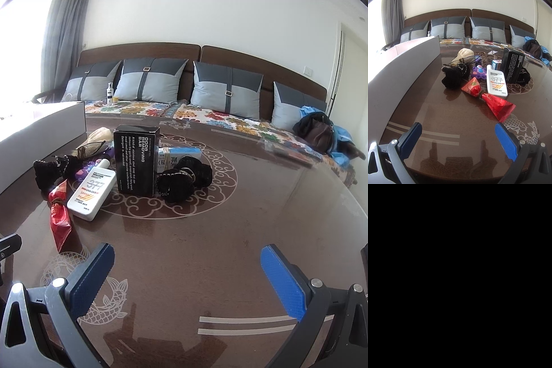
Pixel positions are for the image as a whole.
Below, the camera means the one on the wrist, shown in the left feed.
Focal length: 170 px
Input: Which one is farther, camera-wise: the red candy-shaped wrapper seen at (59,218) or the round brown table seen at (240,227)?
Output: The round brown table
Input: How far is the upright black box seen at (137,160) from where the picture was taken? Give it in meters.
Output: 0.231m
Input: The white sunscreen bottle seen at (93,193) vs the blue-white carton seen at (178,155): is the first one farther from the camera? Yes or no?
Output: No
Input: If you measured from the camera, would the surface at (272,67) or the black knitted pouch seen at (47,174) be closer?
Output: The black knitted pouch seen at (47,174)
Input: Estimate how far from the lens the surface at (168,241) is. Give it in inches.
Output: 8.0in
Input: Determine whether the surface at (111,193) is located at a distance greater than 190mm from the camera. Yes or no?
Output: Yes
